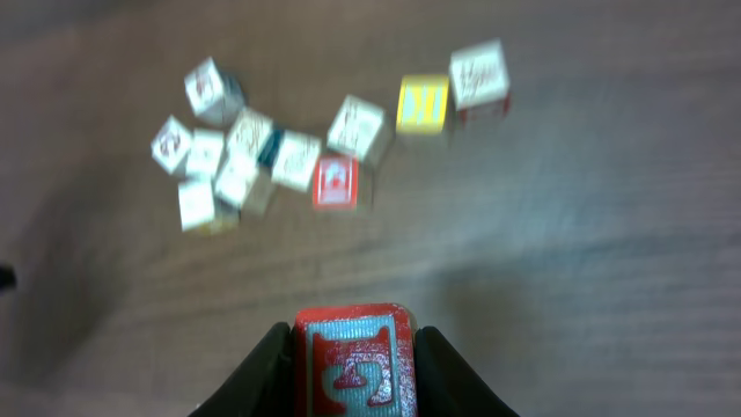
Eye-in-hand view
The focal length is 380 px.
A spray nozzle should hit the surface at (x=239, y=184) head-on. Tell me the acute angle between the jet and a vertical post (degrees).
4 degrees
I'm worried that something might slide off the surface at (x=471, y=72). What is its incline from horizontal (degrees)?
1 degree
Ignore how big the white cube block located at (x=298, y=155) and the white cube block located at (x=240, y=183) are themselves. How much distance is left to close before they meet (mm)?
11 mm
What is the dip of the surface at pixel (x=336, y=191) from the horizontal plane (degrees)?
1 degree
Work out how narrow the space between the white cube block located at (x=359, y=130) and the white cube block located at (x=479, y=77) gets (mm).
42 mm
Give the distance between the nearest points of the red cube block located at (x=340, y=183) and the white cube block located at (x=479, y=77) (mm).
66 mm
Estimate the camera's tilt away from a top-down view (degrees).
21 degrees
